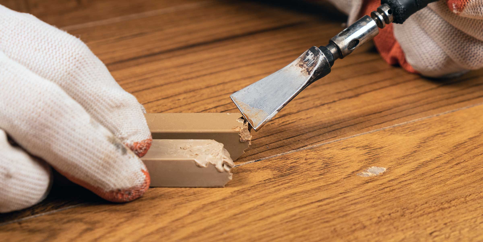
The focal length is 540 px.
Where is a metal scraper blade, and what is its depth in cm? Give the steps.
Location: (280, 88)
Opposite edges: (241, 113), (324, 56)
Size in the image = √((324 - 241)² + (113 - 56)²) = 101 px
Actual size ≈ 4.0 cm
Distance from the camera = focal length · actual size / size in the image = 540 · 4.0 / 101 = 21.4 cm
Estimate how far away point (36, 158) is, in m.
0.187
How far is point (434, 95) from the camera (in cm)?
27.1
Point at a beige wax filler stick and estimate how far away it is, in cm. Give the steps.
Location: (202, 129)
Opposite edges: (146, 120), (250, 136)
Size in the image = √((250 - 146)² + (136 - 120)²) = 105 px
Actual size ≈ 4.1 cm
Distance from the camera = focal length · actual size / size in the image = 540 · 4.1 / 105 = 21.1 cm
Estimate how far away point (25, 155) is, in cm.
18.4
